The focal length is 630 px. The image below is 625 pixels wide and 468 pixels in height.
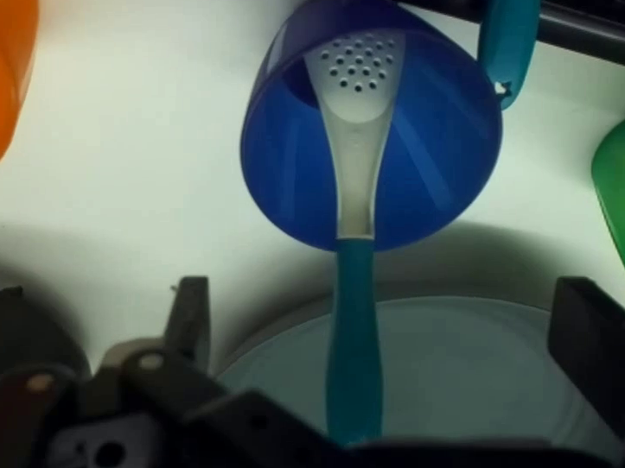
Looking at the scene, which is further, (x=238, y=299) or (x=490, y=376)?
(x=490, y=376)

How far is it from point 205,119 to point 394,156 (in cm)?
8.8

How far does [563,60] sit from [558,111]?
0.076ft

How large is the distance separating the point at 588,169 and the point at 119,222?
0.710 ft

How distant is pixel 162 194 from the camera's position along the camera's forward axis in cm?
28.7

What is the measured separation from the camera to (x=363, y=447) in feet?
0.321

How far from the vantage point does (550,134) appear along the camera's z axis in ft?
0.932

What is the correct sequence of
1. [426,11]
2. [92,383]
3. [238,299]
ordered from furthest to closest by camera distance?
1. [238,299]
2. [426,11]
3. [92,383]

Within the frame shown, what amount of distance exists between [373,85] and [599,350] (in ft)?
0.345

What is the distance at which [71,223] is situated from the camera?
29.2cm

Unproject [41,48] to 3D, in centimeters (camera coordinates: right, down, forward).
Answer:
(-10.7, -7.3, 24.0)

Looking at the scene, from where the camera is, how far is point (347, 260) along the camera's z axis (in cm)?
20.4

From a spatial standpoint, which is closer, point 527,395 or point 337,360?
point 337,360

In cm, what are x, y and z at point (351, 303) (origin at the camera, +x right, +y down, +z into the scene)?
(1.2, 2.2, 19.9)

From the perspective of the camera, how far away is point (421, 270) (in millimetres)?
328

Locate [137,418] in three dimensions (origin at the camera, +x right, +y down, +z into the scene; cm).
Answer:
(-3.0, 3.2, 10.8)

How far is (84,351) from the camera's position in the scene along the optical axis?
0.346 m

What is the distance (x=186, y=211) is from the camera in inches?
11.55

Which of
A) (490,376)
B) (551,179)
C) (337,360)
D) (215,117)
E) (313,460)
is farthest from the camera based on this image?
(490,376)

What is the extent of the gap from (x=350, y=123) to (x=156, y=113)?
0.311 ft

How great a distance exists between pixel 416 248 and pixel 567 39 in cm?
12.3

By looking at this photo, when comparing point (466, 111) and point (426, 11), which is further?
point (426, 11)

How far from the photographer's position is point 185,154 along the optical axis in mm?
275
